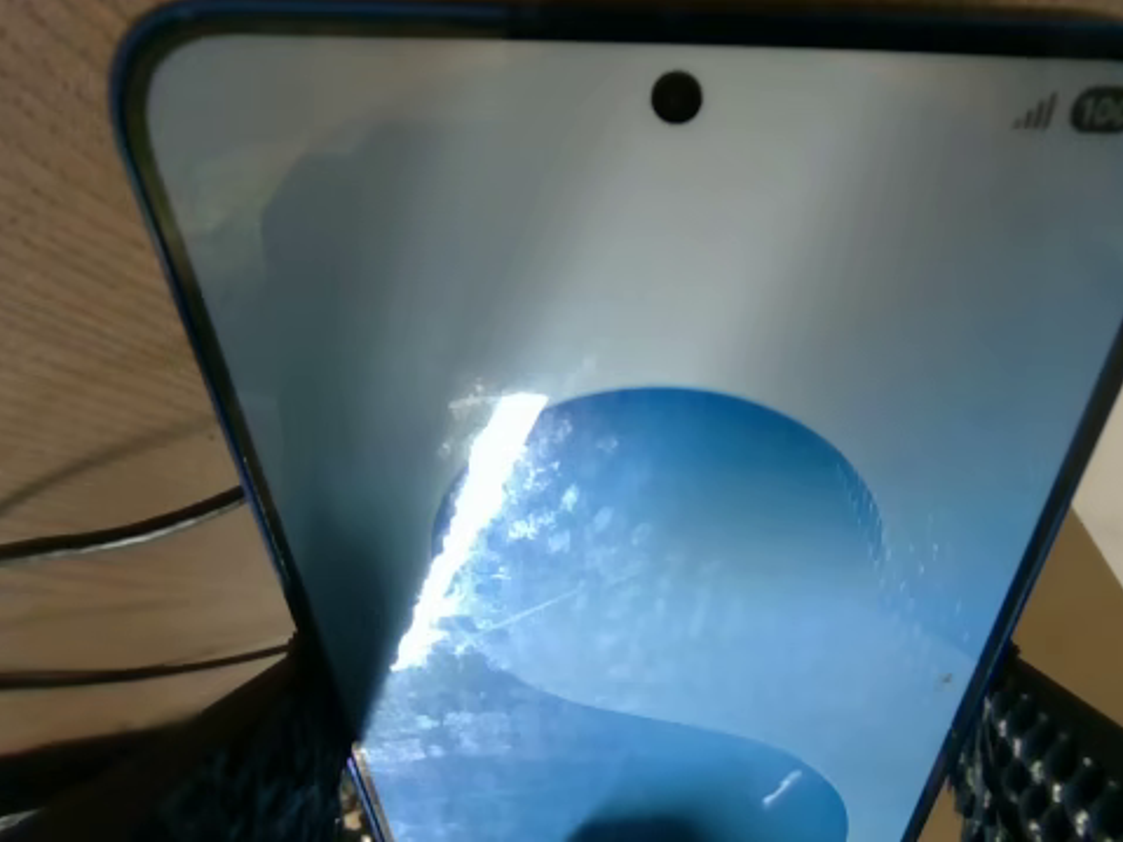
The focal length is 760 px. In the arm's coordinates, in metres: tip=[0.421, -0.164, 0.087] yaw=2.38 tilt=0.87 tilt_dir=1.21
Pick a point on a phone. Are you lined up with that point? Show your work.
Phone: pixel (664, 289)
Where the gripper would land if it went straight down: (649, 690)
Gap right in the picture ≈ 0.014 m
Gap up in the picture ≈ 0.043 m
Picture right, in the arm's axes = (cos(yaw), sin(yaw)) = (cos(2.38), sin(2.38)) = (-0.724, 0.690)
Picture up, in the arm's axes = (-sin(yaw), cos(yaw)) = (-0.690, -0.724)
Move = gap right * picture right + gap up * picture up = 0.014 * (-0.724, 0.690) + 0.043 * (-0.690, -0.724) = (-0.040, -0.021) m
New position = tip + move = (0.421, -0.164) + (-0.040, -0.021) = (0.381, -0.185) m
Length of the move = sqrt((-0.040)^2 + (-0.021)^2) = 0.045 m
Lined up (within 0.02 m)? 0.045 >= 0.02, so no
